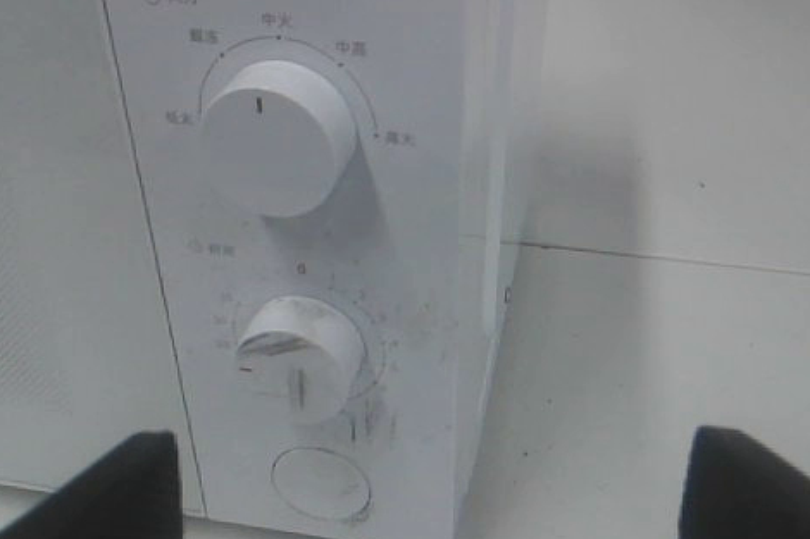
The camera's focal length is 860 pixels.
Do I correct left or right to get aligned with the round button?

left

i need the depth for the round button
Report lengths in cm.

30.3

